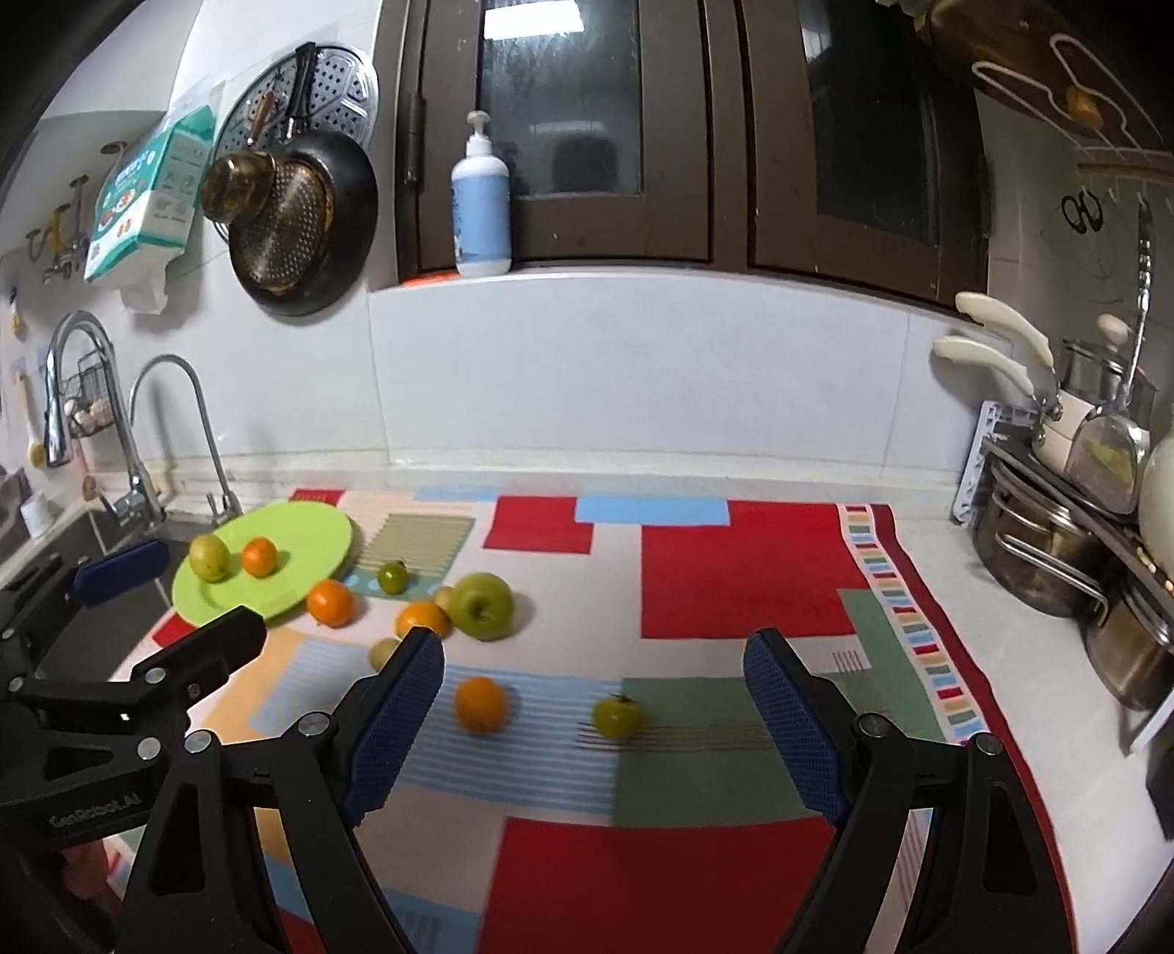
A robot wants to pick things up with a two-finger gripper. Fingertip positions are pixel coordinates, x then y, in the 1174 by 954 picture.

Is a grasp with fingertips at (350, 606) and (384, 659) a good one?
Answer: No

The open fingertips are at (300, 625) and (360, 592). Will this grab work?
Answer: Yes

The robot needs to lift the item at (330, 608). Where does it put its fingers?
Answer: [[305, 623], [365, 603]]

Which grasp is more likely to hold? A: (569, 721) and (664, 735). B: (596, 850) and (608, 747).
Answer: A

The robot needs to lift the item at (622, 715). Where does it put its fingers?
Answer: [[611, 768], [620, 689]]

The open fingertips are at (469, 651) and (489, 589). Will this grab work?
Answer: Yes

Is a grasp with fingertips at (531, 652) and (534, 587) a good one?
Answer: No

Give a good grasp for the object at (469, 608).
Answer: [[445, 617], [524, 616]]

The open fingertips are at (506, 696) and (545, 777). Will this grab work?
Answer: No

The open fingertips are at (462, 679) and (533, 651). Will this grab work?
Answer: No

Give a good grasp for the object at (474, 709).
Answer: [[442, 724], [524, 703]]

